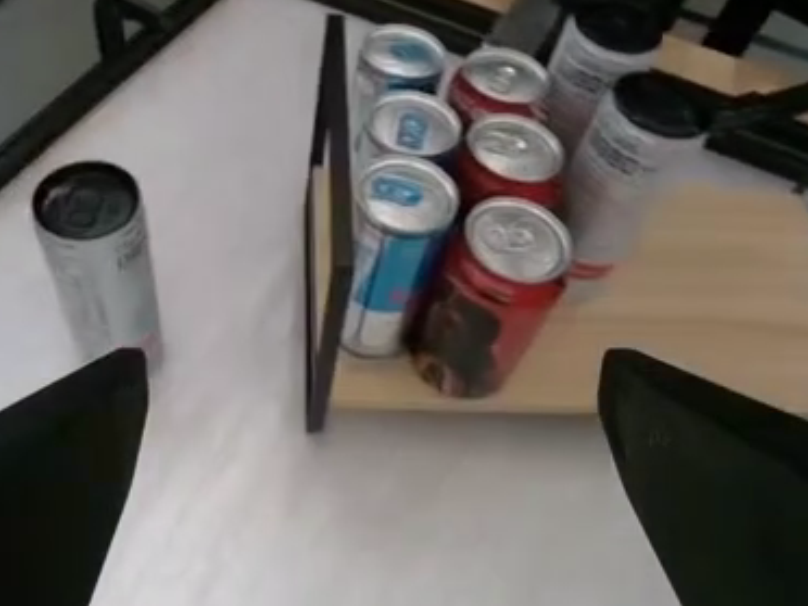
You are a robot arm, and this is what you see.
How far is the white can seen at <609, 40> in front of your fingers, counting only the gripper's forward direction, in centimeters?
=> 33.5
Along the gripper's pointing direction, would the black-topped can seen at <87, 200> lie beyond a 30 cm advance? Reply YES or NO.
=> NO.
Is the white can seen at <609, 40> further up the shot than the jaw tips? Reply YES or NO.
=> YES.
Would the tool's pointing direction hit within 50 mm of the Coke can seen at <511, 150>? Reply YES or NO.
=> NO.
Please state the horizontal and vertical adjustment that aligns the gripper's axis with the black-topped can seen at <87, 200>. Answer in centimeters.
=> left 12.1 / down 4.1
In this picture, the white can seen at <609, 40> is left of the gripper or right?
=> right
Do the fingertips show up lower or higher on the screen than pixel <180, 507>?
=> Higher.
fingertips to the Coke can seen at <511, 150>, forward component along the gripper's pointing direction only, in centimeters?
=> 28.9
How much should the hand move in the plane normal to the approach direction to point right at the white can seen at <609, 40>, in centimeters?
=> right 16.9 / up 3.3
